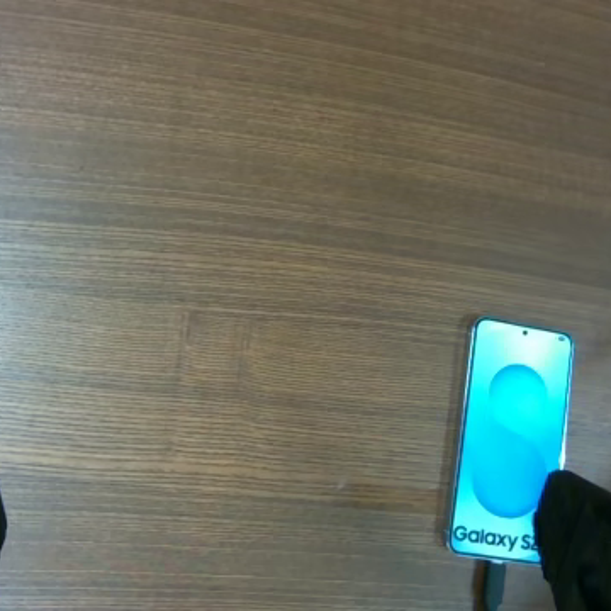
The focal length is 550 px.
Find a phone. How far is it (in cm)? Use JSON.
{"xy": [520, 355], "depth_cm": 34.9}
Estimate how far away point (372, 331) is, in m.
0.34
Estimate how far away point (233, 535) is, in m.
0.32
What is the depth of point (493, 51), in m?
0.38
